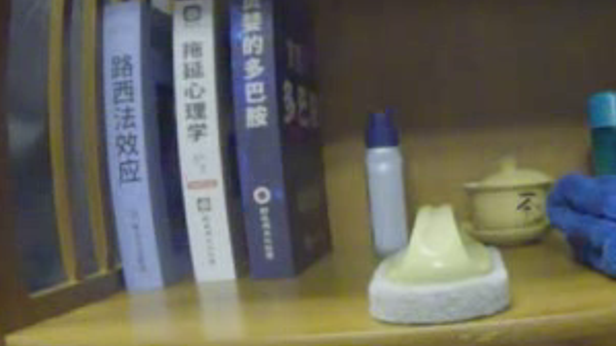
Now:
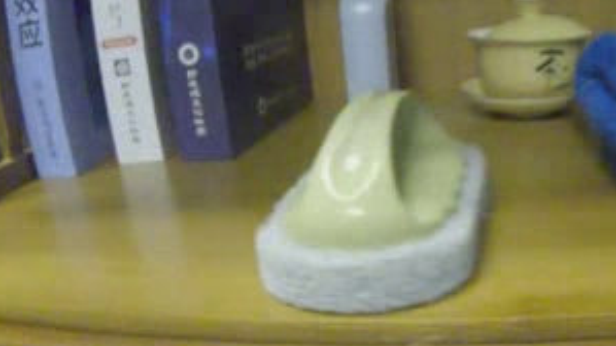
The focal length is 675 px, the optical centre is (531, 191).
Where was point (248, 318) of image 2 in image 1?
[357, 334]
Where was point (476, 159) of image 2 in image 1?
[495, 252]
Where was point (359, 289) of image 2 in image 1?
[449, 305]
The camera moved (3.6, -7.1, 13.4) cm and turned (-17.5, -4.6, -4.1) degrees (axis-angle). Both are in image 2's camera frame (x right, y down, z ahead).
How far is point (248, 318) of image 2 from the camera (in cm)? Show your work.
In image 1: (357, 334)
Lens distortion: too large to triangulate
Depth ≈ 19.5 cm
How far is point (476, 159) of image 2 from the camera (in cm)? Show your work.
In image 1: (495, 252)
Lens distortion: too large to triangulate
Depth ≈ 28.2 cm
